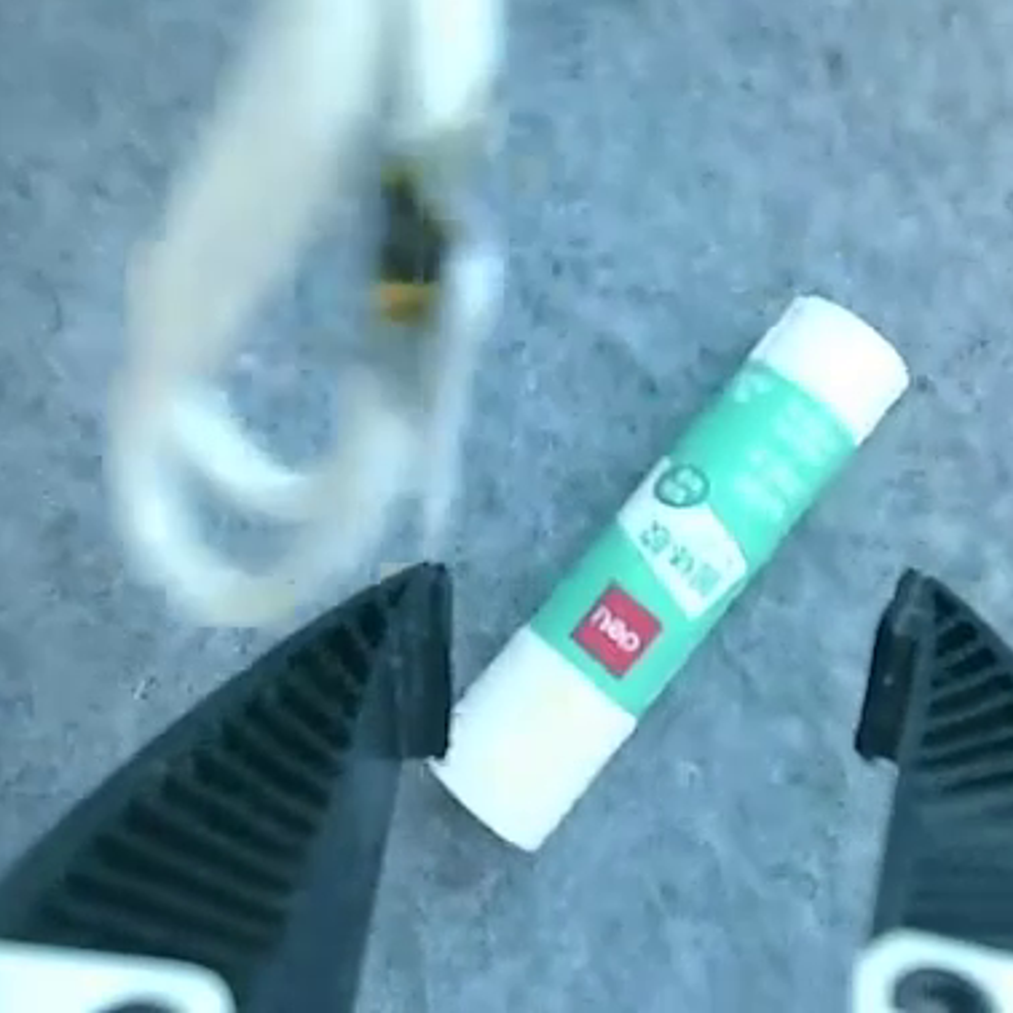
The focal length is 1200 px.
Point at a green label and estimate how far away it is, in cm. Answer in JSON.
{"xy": [730, 494], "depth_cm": 15.9}
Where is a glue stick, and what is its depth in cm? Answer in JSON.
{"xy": [684, 561], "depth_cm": 15.7}
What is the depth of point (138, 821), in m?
0.090
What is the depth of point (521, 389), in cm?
18.5
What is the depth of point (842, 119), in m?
0.191
